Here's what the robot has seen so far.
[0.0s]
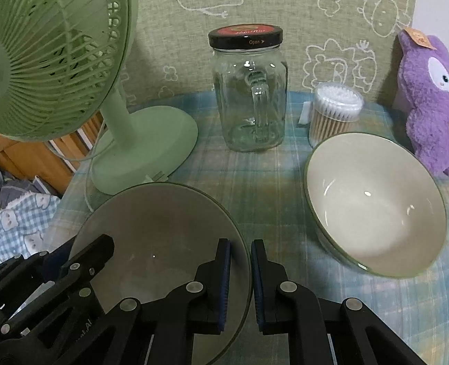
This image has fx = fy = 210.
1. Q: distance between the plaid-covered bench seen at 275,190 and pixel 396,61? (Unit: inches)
11.9
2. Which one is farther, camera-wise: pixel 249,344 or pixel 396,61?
pixel 396,61
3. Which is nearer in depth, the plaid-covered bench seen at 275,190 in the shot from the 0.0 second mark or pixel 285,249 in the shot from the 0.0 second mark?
pixel 285,249 in the shot from the 0.0 second mark
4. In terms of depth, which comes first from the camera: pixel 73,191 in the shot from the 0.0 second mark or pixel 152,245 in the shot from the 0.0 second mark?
pixel 152,245 in the shot from the 0.0 second mark
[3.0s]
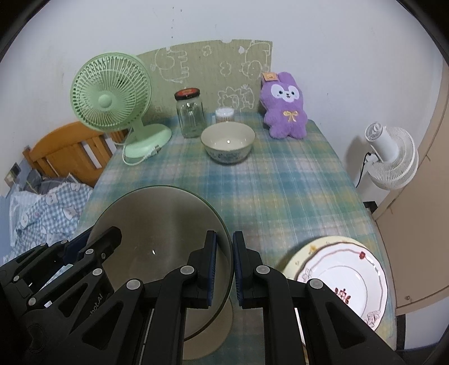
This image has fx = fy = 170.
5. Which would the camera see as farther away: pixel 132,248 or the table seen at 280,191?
table seen at 280,191
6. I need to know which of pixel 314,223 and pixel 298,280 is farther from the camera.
pixel 314,223
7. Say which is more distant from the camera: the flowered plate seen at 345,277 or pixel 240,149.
pixel 240,149
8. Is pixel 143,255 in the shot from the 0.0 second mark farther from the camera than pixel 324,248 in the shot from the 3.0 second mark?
nope
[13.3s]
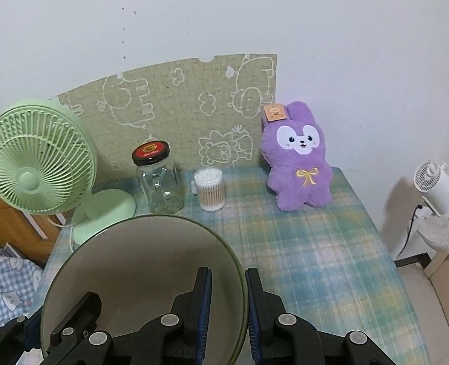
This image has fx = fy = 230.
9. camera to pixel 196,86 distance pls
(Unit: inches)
17.8
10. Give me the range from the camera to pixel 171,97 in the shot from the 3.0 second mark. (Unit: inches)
20.3
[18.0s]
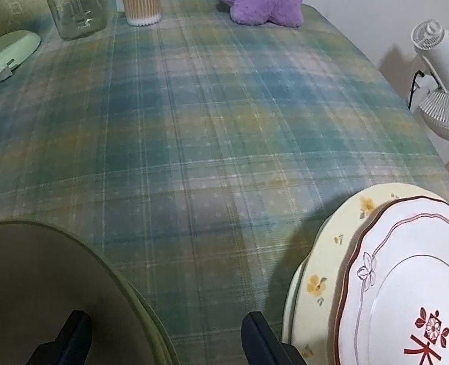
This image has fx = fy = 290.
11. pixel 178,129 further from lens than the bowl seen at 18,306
yep
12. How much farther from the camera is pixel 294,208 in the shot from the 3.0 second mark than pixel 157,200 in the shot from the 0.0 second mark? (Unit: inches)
7.0
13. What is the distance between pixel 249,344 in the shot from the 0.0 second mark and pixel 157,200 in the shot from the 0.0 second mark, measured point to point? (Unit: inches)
5.2
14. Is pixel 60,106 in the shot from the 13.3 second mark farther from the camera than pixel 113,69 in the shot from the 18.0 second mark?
nope
